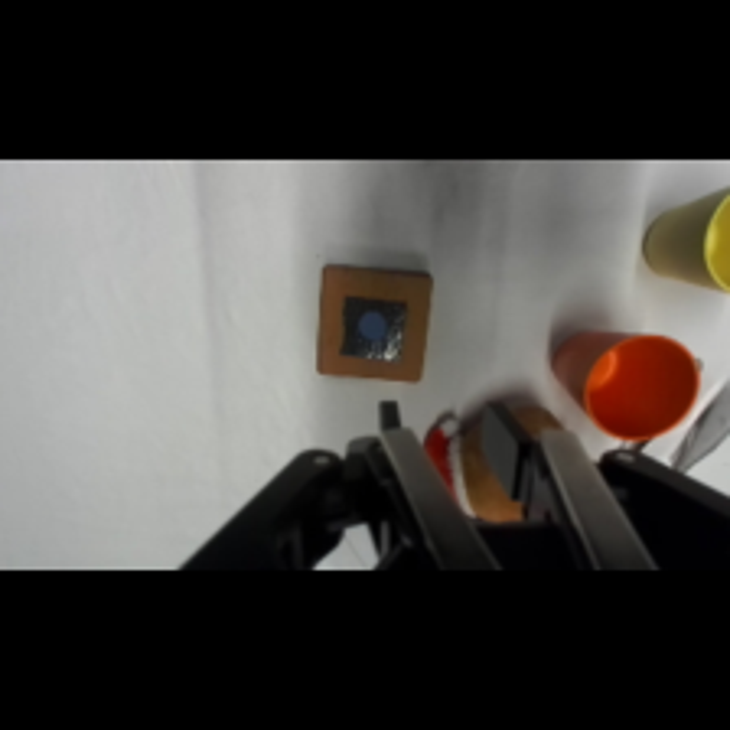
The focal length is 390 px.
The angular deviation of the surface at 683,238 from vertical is 9°.
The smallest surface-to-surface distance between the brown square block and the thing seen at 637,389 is 11.1 cm.
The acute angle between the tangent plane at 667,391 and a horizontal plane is 82°.
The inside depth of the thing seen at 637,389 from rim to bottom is 7.6 cm.
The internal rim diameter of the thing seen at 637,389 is 7.4 cm.
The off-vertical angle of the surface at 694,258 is 9°.
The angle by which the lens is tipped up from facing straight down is 13°.
